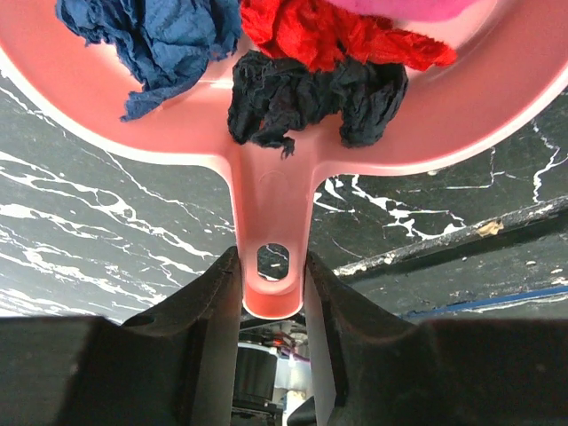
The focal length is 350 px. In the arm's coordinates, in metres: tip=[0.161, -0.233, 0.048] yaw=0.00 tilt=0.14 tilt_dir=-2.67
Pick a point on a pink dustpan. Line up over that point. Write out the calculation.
Pink dustpan: at (462, 108)
Going straight down, the gripper lands at: (273, 258)
Error right in the picture ≈ 0.053 m
Error up in the picture ≈ 0.071 m
Picture right, in the arm's axes = (cos(yaw), sin(yaw)) = (cos(0.00), sin(0.00)) = (1.000, 0.000)
Picture up, in the arm's axes = (-sin(yaw), cos(yaw)) = (0.000, 1.000)
Move = error right × picture right + error up × picture up = 0.053 × (1.000, 0.000) + 0.071 × (0.000, 1.000) = (0.053, 0.071) m
Goal = tip + move = (0.161, -0.233) + (0.053, 0.071) = (0.214, -0.162) m
Length of the move = √(0.053² + 0.071²) = 0.089 m
Lined up to begin with (within 0.02 m)? 0.089 ≥ 0.02, so no
